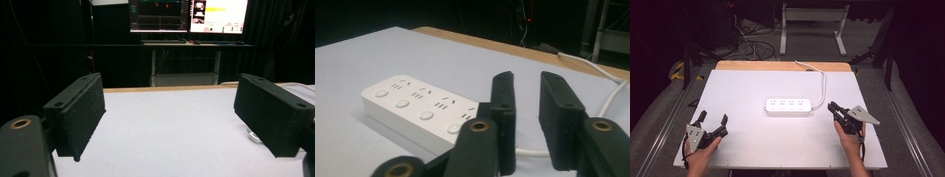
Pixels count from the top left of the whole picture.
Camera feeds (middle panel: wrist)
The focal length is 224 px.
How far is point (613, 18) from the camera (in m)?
1.904
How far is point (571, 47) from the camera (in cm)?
204.8
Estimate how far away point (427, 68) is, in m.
0.430
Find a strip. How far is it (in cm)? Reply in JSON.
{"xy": [418, 109], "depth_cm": 26.7}
